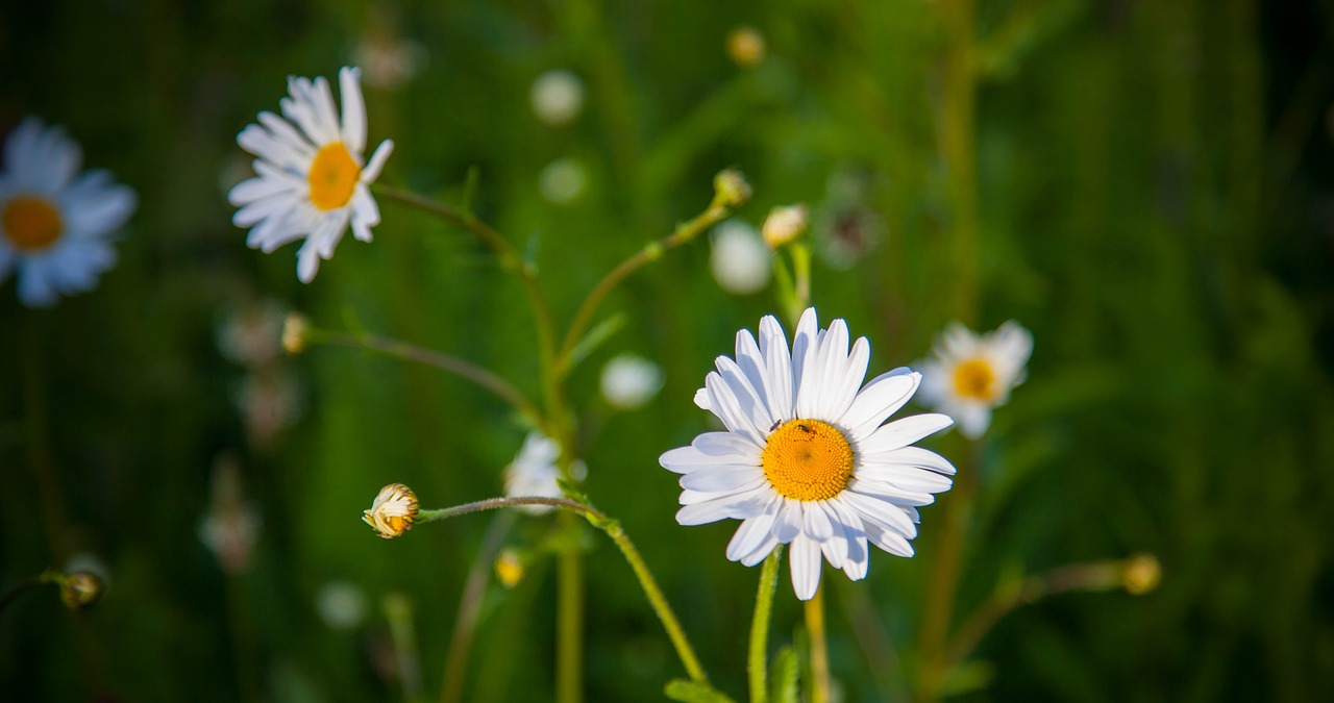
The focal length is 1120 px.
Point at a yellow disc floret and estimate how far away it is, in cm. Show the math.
Pixel: (808, 460)
Edges: (761, 455), (851, 469)
Size in the image = √((851 − 761)² + (469 − 455)²) = 91 px
True size ≈ 1.1 cm
Distance = focal length × true size / size in the image = 1120 × 1.1 / 91 = 13.5 cm
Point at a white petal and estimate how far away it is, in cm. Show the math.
Pixel: (904, 432)
Edges: (858, 449), (948, 417)
Size in the image = √((948 − 858)² + (449 − 417)²) = 96 px
True size ≈ 1.2 cm
Distance = focal length × true size / size in the image = 1120 × 1.2 / 96 = 14.0 cm
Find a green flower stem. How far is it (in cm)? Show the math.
Pixel: (620, 545)
Edges: (423, 509), (706, 675)
Size in the image = √((706 − 423)² + (675 − 509)²) = 328 px
True size ≈ 4.0 cm
Distance = focal length × true size / size in the image = 1120 × 4.0 / 328 = 13.7 cm
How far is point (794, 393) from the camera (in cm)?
14.8
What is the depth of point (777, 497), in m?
0.138
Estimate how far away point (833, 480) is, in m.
0.139
